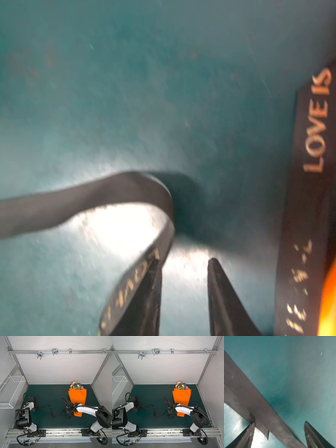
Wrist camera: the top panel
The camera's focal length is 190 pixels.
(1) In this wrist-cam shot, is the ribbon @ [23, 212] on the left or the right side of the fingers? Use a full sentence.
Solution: In this image, the ribbon @ [23, 212] sits on the gripper's left.
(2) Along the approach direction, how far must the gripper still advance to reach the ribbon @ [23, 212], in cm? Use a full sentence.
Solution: The approach-axis offset between the TCP and the ribbon @ [23, 212] is 4.2 cm.
